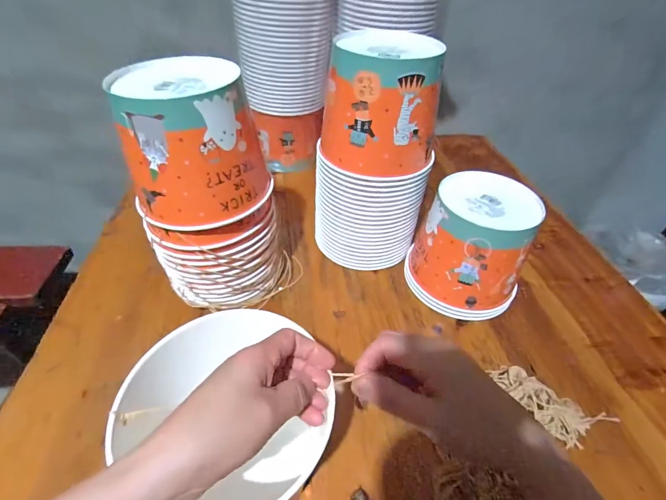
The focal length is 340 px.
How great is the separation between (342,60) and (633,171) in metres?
1.127

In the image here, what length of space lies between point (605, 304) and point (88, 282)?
77.9cm

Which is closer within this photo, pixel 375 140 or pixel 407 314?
pixel 375 140

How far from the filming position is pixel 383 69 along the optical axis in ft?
1.197

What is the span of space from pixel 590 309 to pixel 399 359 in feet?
1.437

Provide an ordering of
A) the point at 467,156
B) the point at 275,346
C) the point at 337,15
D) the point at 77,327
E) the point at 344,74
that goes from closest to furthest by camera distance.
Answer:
the point at 275,346
the point at 344,74
the point at 77,327
the point at 337,15
the point at 467,156

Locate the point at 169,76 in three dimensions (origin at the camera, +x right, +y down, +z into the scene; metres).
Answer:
(-0.173, -0.183, 0.362)

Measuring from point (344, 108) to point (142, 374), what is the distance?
0.341 m

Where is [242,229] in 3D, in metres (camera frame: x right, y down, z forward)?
(-0.110, -0.025, 0.416)

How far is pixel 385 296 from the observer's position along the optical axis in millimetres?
513

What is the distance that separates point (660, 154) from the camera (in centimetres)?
98.1

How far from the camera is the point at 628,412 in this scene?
0.402 meters

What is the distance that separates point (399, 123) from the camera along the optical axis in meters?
0.397

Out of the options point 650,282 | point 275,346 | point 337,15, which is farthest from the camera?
point 650,282

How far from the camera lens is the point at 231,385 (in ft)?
0.700

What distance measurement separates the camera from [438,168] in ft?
2.935

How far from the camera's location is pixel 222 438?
0.194 meters

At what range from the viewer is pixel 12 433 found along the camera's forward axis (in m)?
0.352

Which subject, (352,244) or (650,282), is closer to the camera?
(352,244)

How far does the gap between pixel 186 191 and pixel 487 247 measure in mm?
347

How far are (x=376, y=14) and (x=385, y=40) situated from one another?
0.191m

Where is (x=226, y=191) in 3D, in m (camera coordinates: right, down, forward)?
(-0.116, -0.064, 0.373)

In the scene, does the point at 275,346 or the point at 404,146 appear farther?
the point at 404,146
